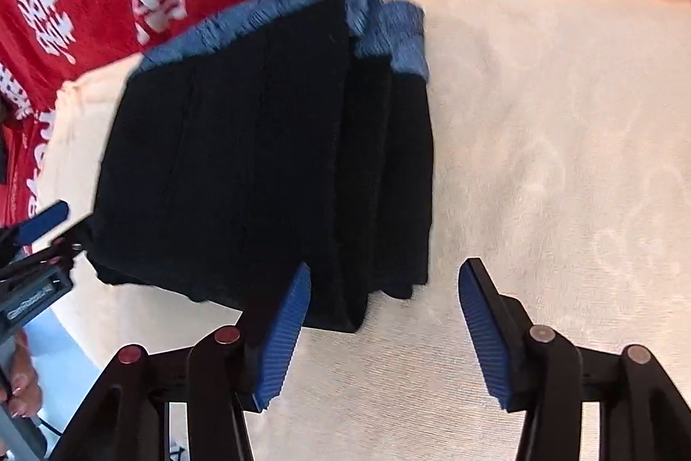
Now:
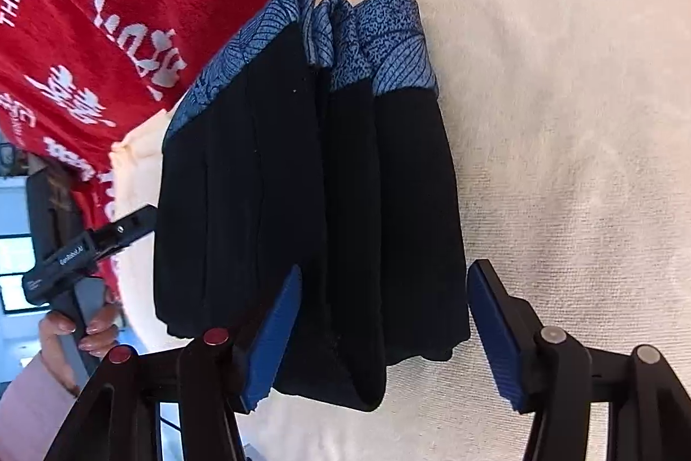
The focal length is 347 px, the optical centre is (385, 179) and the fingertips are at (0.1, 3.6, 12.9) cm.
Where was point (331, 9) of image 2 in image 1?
out of view
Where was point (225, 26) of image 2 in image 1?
out of view
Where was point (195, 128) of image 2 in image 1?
[185, 69]
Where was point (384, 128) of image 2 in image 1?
[395, 98]
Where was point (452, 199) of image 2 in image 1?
[429, 168]
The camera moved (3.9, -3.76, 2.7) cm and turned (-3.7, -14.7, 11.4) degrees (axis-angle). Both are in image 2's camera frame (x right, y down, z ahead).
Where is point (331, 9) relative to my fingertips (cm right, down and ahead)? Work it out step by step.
Same point in image 1: out of view, so can't triangulate
Estimated depth: about 15.0 cm
Right of the camera: about -2.5 cm
Down from the camera: about -8.1 cm
Offset = (right, down, depth) - fingertips = (-2.5, -8.1, 15.0) - (0.1, 3.6, 12.9) = (-2.6, -11.7, 2.1) cm
Is that point where the fingertips would close? no
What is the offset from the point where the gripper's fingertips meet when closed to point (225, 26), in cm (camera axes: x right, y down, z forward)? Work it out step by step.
Same point in image 1: out of view, so can't triangulate
Estimated depth: about 23.9 cm
Right of the camera: about -12.9 cm
Down from the camera: about -12.3 cm
Offset = (right, down, depth) - fingertips = (-12.9, -12.3, 23.9) - (0.1, 3.6, 12.9) = (-13.0, -15.9, 11.0) cm
Is that point where the fingertips would close? no
